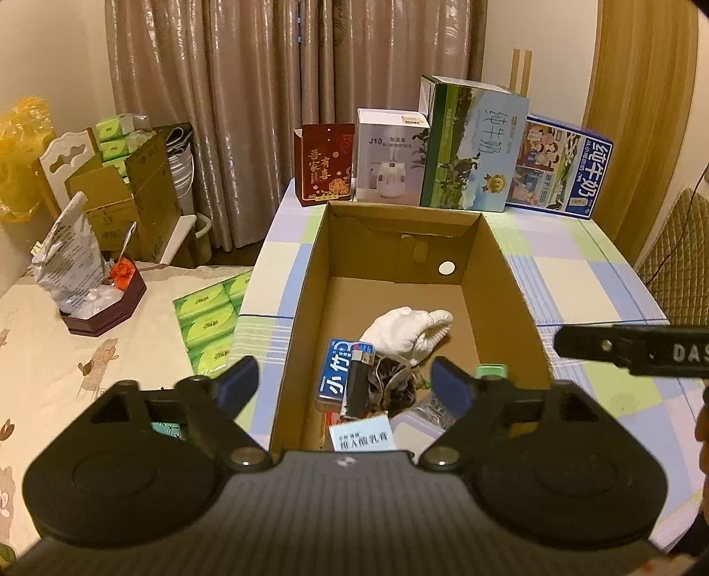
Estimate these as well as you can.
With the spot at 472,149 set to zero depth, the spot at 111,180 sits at 211 millimeters.
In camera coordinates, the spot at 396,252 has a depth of 466 millimeters.
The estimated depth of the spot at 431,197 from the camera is 665 millimeters.
